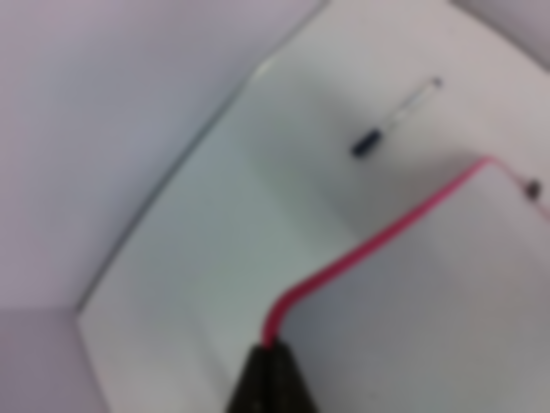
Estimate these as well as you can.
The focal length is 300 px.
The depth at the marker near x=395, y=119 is thirty-two centimetres.
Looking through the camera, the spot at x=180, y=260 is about forty-eight centimetres away.
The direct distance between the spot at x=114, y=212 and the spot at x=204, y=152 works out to twenty-five centimetres.
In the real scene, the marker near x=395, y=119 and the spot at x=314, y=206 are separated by fifteen centimetres, point to point.
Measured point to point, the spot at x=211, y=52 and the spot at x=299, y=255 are thirty-two centimetres apart.
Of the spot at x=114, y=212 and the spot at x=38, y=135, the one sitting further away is the spot at x=114, y=212.
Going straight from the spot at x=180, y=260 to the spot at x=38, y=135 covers thirty-one centimetres.
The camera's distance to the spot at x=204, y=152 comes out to forty-eight centimetres.
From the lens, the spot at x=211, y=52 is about forty centimetres away.
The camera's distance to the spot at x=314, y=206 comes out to thirty-seven centimetres.
